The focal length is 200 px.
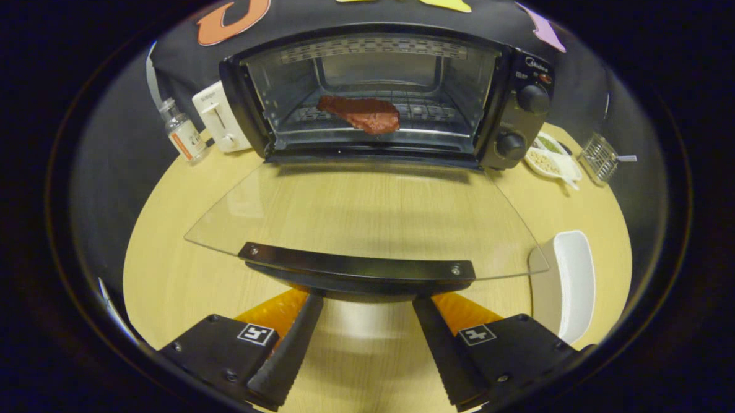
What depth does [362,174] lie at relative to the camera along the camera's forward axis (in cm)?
24.1

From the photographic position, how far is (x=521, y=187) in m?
0.212

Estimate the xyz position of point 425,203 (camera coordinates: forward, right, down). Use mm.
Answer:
(207, 62, -3)

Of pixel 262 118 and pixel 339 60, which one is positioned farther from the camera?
pixel 339 60

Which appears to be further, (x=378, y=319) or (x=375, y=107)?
(x=375, y=107)

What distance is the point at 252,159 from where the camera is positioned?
28.6 cm

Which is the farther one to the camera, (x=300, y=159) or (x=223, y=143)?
(x=223, y=143)

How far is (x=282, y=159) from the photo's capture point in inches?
9.09

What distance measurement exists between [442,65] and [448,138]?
23.0cm

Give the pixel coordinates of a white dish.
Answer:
(566, 284)

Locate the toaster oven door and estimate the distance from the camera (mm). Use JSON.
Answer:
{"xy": [365, 216], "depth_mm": 200}

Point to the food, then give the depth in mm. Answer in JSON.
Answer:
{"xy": [361, 114], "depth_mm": 205}

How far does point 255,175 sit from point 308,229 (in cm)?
14.8

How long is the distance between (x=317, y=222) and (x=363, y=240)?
5.3 centimetres

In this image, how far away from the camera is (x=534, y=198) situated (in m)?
0.199

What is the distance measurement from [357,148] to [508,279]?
0.229 metres

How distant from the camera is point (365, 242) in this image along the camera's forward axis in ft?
0.592

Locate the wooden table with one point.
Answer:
(173, 271)

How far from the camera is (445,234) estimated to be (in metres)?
0.181

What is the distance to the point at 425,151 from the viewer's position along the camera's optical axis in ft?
0.699

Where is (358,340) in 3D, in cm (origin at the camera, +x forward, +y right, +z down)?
(12.1, -0.7, 12.0)
